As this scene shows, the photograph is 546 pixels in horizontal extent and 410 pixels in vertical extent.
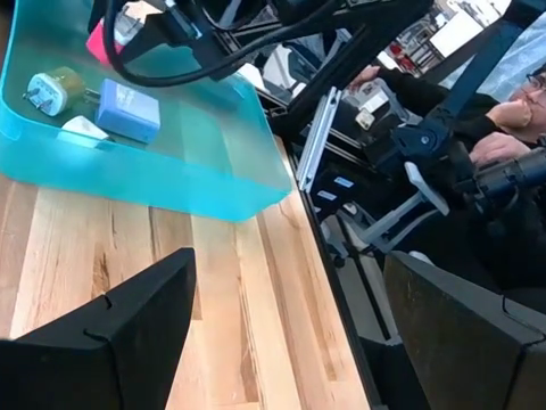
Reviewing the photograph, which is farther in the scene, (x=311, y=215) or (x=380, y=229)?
(x=380, y=229)

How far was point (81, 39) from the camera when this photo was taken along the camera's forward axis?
37.9 cm

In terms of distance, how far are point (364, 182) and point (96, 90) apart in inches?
21.32

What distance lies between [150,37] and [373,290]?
7.780ft

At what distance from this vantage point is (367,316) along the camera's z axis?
2229 millimetres

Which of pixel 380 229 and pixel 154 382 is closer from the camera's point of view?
pixel 154 382

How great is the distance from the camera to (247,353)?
30.6cm

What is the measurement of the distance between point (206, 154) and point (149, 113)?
3.62 inches

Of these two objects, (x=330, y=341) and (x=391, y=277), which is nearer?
(x=391, y=277)

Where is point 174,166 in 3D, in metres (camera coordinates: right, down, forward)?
(-0.078, -0.030, 0.290)

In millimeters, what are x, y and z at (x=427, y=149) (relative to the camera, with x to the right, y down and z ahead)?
(287, -103, 699)

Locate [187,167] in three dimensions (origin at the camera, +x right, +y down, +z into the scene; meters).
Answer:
(-0.070, -0.030, 0.296)

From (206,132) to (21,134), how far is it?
250mm

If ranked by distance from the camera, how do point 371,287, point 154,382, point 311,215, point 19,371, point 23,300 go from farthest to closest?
point 371,287 → point 311,215 → point 23,300 → point 154,382 → point 19,371

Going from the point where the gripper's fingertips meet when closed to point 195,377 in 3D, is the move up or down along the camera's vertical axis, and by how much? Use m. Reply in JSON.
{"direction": "down", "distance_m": 0.105}

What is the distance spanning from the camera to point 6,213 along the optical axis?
0.788ft

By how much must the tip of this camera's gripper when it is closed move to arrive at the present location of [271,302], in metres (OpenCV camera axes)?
(-0.007, 0.075, 0.251)

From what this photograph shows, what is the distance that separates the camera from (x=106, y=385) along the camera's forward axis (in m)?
0.056

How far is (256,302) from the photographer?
34.8 centimetres

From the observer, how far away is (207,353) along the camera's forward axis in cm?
28.2

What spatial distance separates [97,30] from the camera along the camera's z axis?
12.22 inches

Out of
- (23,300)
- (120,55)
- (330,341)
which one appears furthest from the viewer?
(330,341)

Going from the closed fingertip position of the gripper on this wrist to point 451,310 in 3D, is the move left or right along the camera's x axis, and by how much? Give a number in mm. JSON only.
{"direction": "right", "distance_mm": 31}

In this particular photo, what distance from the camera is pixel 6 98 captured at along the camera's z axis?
286mm

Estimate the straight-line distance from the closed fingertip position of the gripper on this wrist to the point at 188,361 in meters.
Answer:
0.196

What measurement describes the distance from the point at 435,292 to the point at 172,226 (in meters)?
0.280

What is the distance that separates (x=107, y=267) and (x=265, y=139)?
0.740ft
